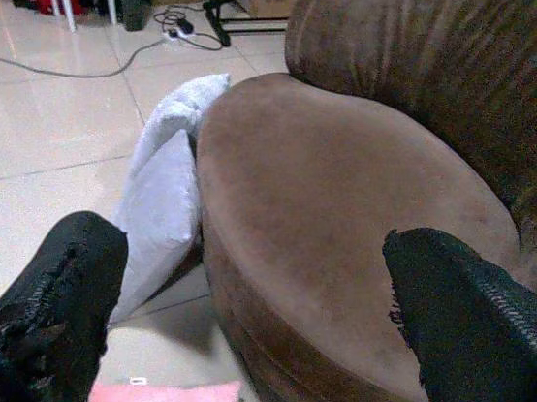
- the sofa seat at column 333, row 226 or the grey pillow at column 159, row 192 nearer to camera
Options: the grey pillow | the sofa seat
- the sofa seat
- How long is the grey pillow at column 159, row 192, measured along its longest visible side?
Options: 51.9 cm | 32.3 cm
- 32.3 cm
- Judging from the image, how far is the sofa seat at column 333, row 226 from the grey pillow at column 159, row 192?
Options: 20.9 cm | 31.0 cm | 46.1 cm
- 31.0 cm
